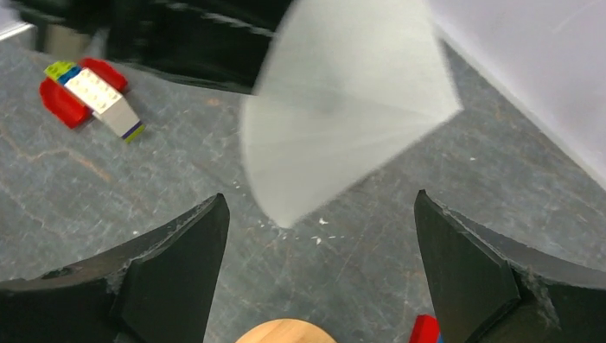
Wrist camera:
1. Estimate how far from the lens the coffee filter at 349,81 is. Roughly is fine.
6 inches
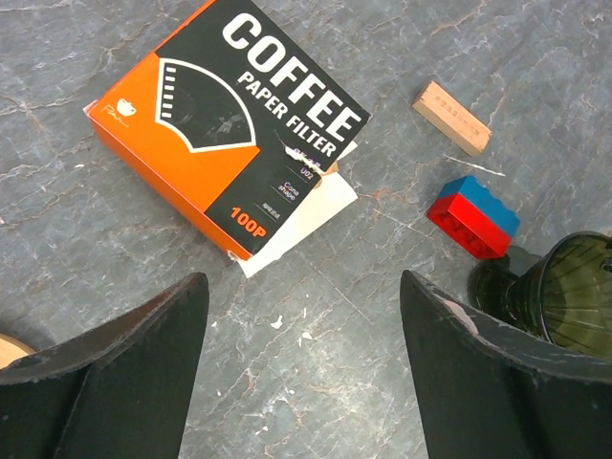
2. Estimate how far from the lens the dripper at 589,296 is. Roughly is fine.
13 inches
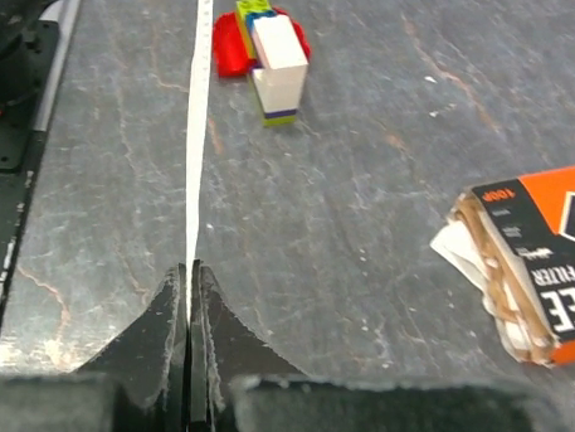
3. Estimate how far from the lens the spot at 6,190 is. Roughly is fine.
18 inches
